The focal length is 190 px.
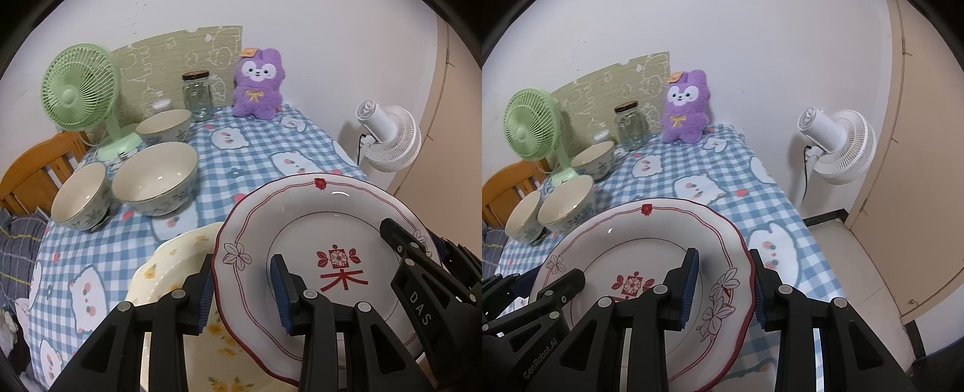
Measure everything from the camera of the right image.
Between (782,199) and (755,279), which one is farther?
(782,199)

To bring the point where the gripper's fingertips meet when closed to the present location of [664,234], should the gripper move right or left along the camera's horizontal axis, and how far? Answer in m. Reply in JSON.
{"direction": "left", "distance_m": 0.050}

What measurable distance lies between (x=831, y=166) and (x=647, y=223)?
1.899ft

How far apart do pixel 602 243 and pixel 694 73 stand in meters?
0.49

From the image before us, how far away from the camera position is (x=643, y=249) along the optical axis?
148 mm

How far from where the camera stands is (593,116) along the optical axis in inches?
17.66

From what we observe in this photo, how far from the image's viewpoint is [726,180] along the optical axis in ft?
1.13

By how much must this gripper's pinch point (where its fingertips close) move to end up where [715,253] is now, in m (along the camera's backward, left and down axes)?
(0.011, 0.005, -0.007)

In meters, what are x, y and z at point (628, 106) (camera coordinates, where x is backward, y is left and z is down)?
(-0.398, 0.249, -0.270)

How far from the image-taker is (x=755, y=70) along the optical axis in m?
0.48

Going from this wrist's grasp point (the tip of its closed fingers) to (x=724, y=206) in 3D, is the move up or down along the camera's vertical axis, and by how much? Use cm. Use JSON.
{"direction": "up", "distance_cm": 3.8}

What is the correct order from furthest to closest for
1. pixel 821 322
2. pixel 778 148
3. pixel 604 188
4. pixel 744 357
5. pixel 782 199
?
pixel 778 148 → pixel 604 188 → pixel 782 199 → pixel 744 357 → pixel 821 322

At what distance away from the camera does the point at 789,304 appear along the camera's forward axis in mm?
67

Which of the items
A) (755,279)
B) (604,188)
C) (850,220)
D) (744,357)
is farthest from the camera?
(850,220)

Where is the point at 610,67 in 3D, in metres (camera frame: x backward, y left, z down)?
(-0.365, 0.333, -0.422)

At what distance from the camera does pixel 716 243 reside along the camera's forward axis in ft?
0.40

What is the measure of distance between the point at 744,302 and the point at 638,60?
2.042ft

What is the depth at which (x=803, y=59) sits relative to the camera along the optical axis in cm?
45.9

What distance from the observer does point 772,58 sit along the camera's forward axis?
0.45 meters

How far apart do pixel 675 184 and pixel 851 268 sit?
3.704 feet

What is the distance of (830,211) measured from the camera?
44.27 inches

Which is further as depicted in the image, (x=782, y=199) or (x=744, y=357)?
(x=782, y=199)

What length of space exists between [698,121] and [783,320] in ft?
1.59

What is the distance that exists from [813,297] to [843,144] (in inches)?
20.54

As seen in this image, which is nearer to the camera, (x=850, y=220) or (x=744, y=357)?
(x=744, y=357)

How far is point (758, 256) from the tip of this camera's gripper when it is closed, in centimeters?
3.3

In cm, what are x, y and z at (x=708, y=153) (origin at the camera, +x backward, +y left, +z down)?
(-41.8, 3.0, -12.4)
